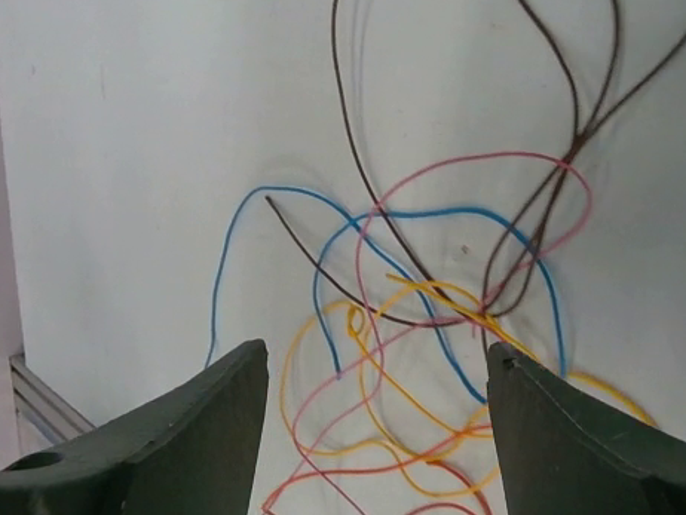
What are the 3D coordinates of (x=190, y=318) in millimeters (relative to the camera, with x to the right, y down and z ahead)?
(-105, 42, 408)

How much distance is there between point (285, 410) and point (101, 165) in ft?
0.858

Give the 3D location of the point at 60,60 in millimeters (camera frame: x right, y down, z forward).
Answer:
(-234, -164, 504)

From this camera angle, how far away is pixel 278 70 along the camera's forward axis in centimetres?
31.1

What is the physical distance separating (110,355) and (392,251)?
0.346 metres

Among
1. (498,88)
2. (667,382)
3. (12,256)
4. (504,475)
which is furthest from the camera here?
(12,256)

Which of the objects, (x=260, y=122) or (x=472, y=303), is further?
(x=260, y=122)

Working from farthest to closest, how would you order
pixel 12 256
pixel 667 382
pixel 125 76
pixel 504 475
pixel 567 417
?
1. pixel 12 256
2. pixel 125 76
3. pixel 667 382
4. pixel 504 475
5. pixel 567 417

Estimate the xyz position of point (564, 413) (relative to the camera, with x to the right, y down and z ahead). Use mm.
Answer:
(36, 25, 91)

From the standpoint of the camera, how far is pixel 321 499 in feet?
1.085

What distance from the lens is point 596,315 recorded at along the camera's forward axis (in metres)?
0.203

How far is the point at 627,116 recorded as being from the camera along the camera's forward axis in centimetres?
18.9

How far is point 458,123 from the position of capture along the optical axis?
0.775ft

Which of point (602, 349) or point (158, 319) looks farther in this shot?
point (158, 319)

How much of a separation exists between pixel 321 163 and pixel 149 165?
17.7cm

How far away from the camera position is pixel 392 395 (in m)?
0.280

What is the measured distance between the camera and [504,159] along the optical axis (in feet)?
0.733

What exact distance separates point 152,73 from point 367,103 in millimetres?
199

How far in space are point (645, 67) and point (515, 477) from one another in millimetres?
141

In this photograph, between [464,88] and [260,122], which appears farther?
[260,122]

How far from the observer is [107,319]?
0.507m

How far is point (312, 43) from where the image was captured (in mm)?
290

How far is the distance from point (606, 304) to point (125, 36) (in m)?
0.372
